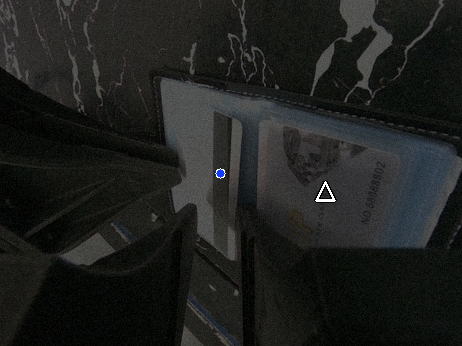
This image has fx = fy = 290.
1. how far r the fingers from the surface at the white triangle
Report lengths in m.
0.06 m
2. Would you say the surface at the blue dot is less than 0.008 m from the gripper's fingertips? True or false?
false
